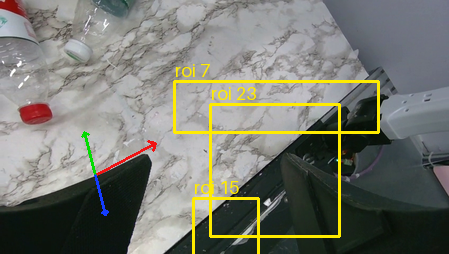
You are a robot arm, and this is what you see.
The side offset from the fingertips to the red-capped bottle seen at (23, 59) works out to 10.0 inches left.
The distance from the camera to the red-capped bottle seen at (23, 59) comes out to 11.6 inches.
